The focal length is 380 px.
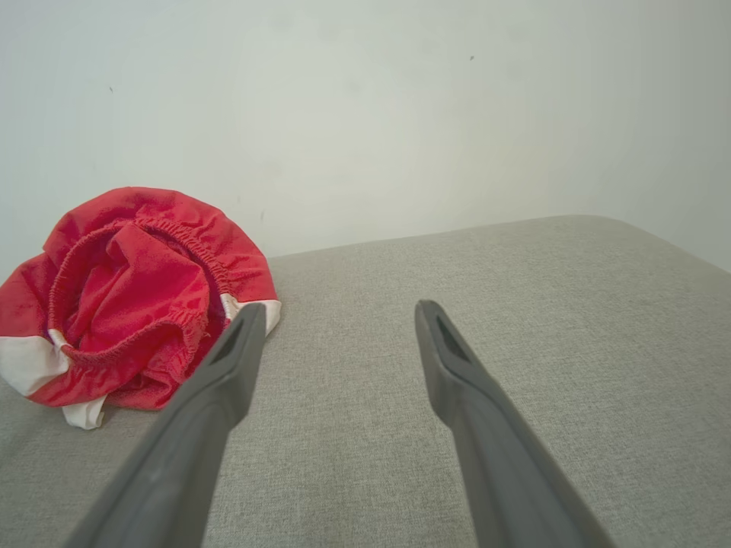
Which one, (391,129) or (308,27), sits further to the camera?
(391,129)

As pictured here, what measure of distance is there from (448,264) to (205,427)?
1.100 ft

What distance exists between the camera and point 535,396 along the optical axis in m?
0.227

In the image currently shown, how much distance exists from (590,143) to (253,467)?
69.0cm

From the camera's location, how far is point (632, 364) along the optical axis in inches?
9.52

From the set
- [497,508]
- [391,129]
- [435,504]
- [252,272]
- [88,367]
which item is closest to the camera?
[497,508]

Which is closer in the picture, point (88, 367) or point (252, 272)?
point (88, 367)

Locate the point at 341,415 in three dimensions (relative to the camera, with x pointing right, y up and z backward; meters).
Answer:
(-0.015, -0.086, -0.225)

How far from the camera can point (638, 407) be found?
0.705 feet

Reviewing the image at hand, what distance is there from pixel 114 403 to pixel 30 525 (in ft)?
0.252

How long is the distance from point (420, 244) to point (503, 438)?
1.248 ft

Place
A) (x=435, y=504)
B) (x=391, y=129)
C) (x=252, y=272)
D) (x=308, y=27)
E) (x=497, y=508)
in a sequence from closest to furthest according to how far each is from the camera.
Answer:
(x=497, y=508) → (x=435, y=504) → (x=252, y=272) → (x=308, y=27) → (x=391, y=129)

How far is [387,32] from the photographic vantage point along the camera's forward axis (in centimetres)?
53.6

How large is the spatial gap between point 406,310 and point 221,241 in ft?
0.517

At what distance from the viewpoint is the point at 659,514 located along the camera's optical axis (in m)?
0.168

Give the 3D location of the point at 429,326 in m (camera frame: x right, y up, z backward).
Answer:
(0.016, -0.014, -0.095)

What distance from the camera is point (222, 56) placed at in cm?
53.6

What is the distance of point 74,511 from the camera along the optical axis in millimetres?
187

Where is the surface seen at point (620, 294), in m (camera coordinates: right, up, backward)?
(0.210, -0.017, -0.311)

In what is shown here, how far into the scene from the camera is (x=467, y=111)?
0.592 metres

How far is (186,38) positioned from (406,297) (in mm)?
510

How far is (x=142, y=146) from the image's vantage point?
0.585 m

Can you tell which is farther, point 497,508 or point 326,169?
point 326,169
